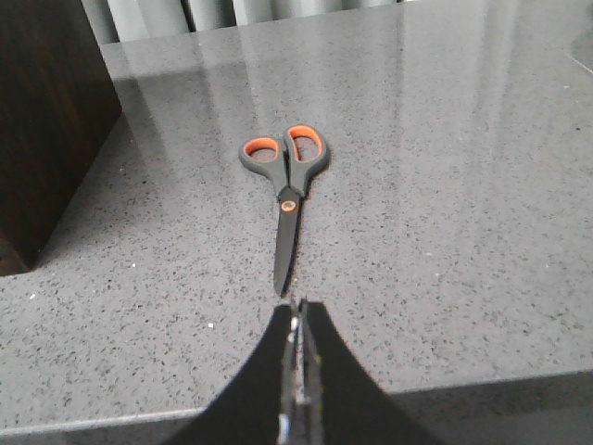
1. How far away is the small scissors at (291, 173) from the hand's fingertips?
26 cm
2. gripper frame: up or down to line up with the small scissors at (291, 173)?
down
